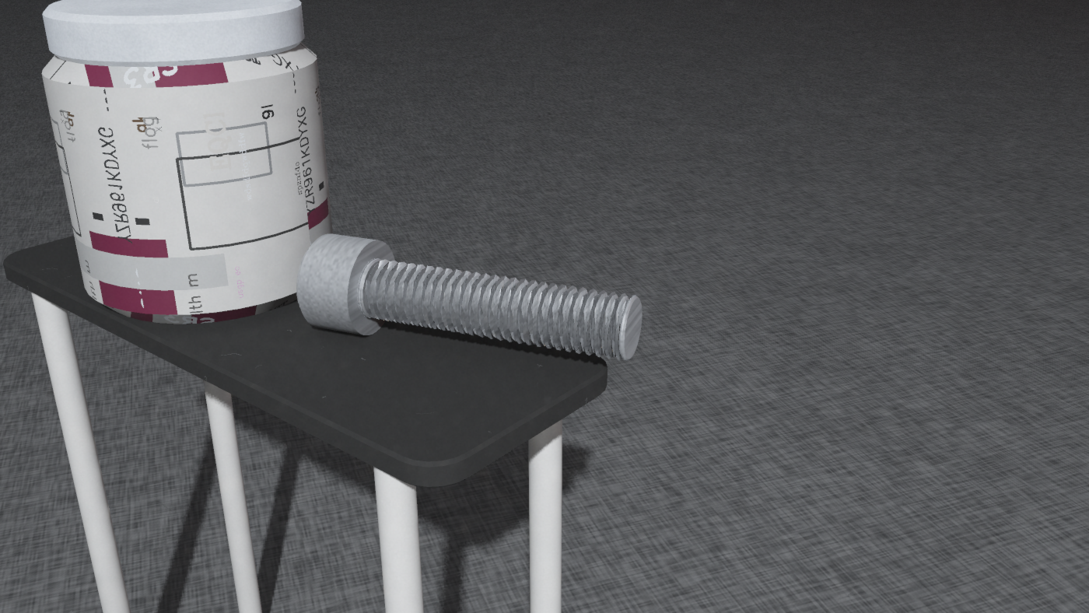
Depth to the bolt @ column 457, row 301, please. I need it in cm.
30.4 centimetres

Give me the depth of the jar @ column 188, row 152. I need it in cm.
30.7 centimetres

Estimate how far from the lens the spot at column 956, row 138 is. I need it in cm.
149.0 centimetres

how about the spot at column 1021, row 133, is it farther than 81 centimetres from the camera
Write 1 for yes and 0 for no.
1

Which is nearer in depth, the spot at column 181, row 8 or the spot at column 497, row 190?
The spot at column 181, row 8

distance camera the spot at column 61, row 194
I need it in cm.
124.4 centimetres

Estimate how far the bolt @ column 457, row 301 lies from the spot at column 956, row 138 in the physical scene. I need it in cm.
137.0 centimetres

